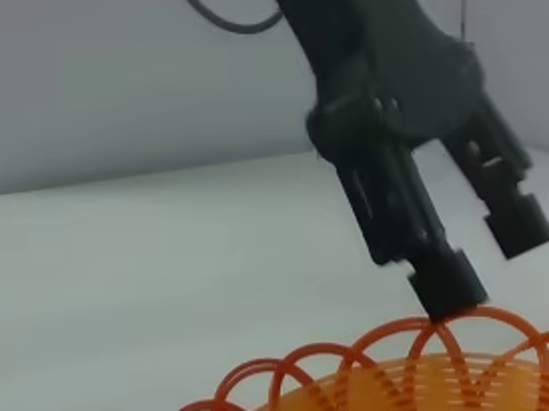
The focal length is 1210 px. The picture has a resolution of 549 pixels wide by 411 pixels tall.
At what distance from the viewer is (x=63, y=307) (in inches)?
23.12

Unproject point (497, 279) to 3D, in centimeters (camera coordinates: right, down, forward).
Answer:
(10.8, 3.6, 59.7)

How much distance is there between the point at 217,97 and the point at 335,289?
29.9cm

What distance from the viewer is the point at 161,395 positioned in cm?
47.7

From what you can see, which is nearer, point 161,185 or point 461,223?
point 461,223

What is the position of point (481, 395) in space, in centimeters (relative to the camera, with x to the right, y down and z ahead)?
(6.9, 6.3, 40.5)

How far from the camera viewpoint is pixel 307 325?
54.7cm

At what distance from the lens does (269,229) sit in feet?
2.318

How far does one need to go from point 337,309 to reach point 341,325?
2.2 cm

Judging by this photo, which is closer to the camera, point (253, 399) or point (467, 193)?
point (253, 399)

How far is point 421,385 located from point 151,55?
474mm

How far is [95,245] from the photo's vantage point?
0.692 m

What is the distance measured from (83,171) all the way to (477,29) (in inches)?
12.09

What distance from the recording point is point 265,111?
2.879 ft

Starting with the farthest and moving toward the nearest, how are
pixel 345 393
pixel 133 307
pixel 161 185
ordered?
pixel 161 185 → pixel 133 307 → pixel 345 393

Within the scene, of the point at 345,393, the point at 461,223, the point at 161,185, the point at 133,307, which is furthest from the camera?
the point at 161,185

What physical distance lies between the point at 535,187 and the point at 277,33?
8.55 inches

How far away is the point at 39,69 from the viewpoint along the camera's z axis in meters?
0.808

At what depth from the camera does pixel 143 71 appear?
2.741 feet

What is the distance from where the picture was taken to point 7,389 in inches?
19.23

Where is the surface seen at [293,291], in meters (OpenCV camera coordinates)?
(0.009, 0.042, 0.595)

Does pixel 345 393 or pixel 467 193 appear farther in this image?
pixel 467 193

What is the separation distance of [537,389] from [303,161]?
1.597 ft
